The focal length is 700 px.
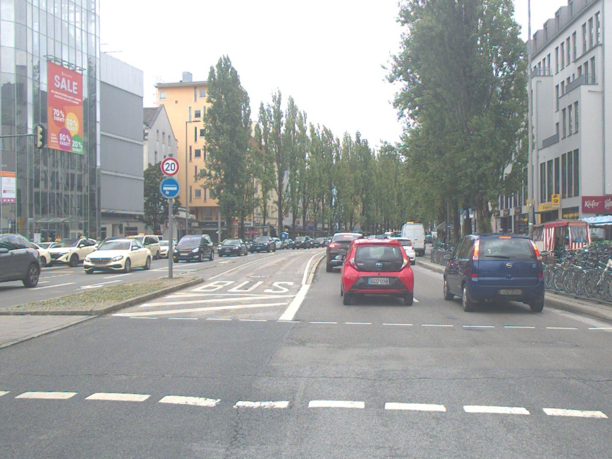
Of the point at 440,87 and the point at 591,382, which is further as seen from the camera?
the point at 440,87

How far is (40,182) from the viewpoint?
57447 millimetres

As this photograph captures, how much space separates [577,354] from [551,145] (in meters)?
55.4

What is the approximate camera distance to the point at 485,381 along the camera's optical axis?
7379mm

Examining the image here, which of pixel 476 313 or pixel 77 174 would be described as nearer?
pixel 476 313

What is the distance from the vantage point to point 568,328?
37.6ft

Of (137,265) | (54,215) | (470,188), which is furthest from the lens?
(54,215)

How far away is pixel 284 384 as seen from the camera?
7.30m

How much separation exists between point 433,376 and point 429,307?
302 inches

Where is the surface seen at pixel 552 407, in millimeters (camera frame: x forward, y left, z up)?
(6314, -2287, -1571)

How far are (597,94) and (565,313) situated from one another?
43492 millimetres

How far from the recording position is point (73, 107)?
61.9 meters

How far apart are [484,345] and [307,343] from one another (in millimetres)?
2553

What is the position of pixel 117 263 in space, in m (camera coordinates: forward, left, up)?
(31.23, 8.27, -1.41)

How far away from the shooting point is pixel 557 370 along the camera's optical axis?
26.2ft

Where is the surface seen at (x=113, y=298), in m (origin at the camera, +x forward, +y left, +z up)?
(16.22, 4.37, -1.50)

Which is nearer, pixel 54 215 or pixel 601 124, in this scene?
pixel 601 124

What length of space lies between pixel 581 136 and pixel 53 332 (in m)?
48.9

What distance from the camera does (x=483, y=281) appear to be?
45.1 feet

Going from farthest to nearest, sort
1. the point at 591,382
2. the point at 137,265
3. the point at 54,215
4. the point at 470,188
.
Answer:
the point at 54,215 > the point at 470,188 > the point at 137,265 > the point at 591,382

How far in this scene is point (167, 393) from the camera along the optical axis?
7.00m

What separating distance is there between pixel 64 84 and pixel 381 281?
51965 mm

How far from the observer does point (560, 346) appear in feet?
32.2
